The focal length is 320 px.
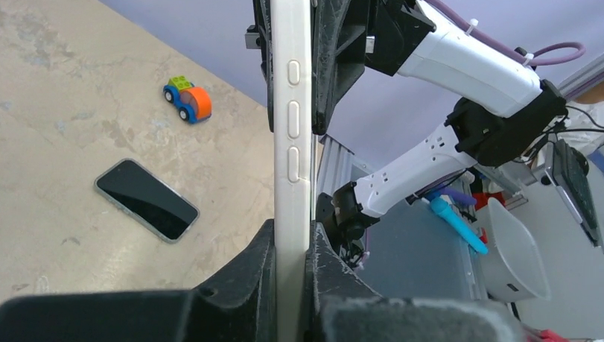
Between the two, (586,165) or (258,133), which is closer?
(258,133)

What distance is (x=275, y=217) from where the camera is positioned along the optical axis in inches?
4.26

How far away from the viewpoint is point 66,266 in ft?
1.347

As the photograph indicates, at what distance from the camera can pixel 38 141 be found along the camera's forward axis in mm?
475

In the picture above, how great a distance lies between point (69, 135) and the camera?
0.503m

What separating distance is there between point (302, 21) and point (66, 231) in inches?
18.61

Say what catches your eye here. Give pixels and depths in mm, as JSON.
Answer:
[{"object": "phone case", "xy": [293, 103], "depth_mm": 104}]

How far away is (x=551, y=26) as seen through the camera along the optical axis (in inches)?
22.89

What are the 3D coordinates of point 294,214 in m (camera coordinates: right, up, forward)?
(-0.002, -0.014, 0.107)

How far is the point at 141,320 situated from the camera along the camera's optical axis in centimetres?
3.2

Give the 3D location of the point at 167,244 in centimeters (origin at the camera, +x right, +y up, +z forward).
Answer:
(-20.5, -11.2, 49.3)

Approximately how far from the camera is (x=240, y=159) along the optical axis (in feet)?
2.186

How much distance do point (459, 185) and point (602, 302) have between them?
5.239 feet

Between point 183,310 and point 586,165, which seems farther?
point 586,165

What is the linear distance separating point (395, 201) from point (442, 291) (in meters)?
0.400

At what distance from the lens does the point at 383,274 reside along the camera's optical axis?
2.310ft

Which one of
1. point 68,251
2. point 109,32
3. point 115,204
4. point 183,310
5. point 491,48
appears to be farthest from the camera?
point 109,32

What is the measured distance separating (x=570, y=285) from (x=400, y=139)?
211.4 cm
